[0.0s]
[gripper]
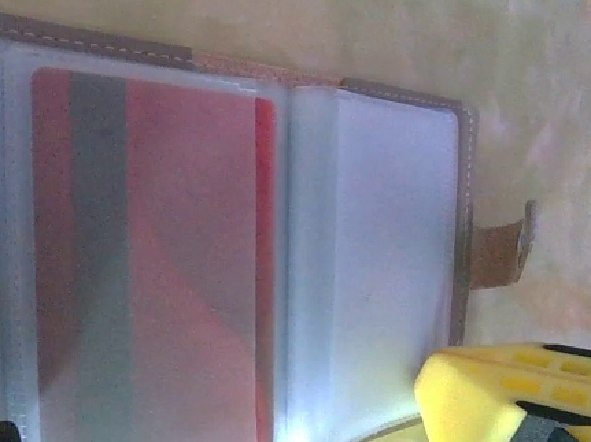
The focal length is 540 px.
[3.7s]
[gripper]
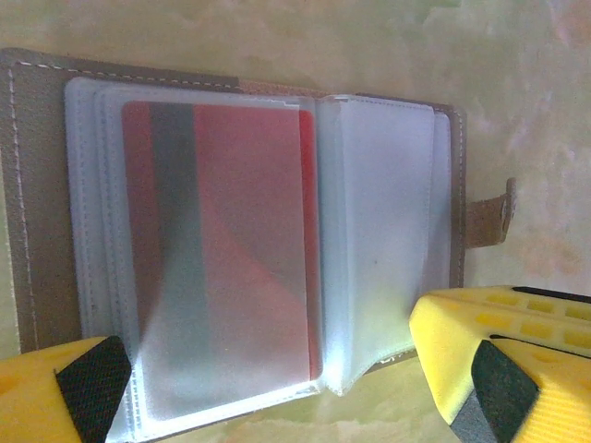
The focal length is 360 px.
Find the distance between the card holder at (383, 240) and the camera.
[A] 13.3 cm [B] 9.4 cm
[A]
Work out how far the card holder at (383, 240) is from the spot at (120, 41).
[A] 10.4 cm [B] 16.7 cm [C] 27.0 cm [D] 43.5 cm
[A]
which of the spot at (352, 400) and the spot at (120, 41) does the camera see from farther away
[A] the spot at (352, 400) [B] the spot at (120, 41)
[A]
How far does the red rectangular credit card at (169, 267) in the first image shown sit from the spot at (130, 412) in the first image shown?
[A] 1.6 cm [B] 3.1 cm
[B]
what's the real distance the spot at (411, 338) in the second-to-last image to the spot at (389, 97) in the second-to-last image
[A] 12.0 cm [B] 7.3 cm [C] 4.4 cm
[B]
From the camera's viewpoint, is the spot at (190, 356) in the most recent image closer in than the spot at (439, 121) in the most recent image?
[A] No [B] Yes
[B]
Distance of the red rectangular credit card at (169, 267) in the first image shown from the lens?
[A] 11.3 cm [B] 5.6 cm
[A]
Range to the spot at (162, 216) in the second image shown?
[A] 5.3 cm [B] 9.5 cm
[B]
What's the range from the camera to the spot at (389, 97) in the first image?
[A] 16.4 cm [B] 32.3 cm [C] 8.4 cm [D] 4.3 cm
[A]
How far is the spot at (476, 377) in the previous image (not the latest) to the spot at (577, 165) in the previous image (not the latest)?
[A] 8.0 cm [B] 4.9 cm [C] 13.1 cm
[C]
